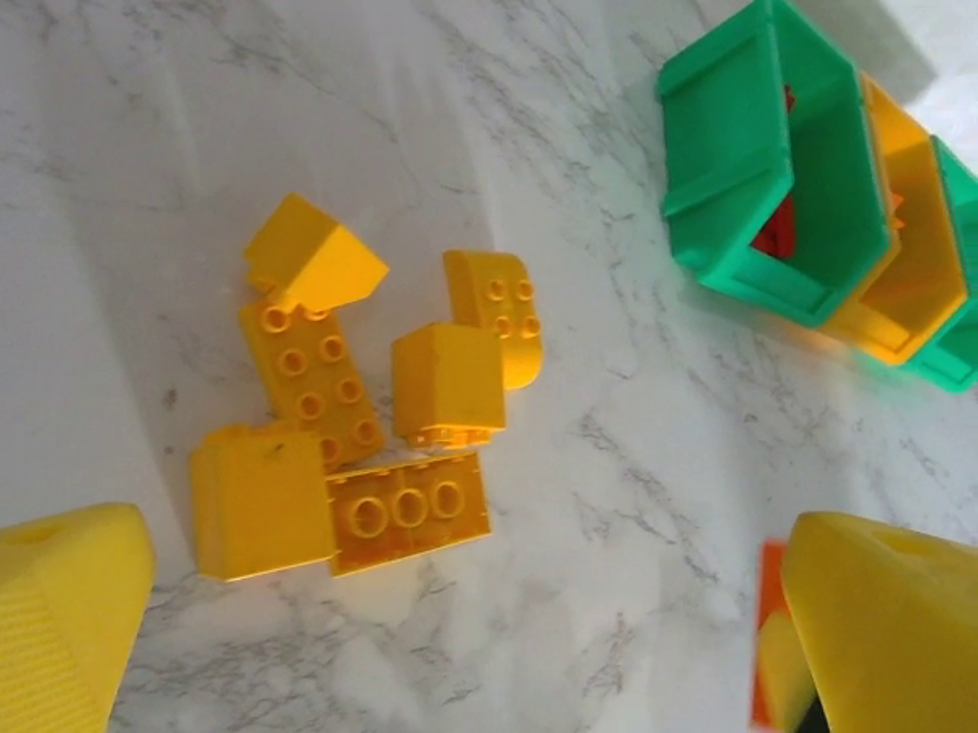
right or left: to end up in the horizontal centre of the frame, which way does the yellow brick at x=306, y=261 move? right
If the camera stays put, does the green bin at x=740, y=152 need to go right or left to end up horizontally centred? left
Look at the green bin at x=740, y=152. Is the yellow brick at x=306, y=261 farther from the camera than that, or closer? closer
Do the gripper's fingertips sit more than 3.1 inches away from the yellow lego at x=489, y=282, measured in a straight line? Yes.
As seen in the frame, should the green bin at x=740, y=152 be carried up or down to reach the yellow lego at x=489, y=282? down
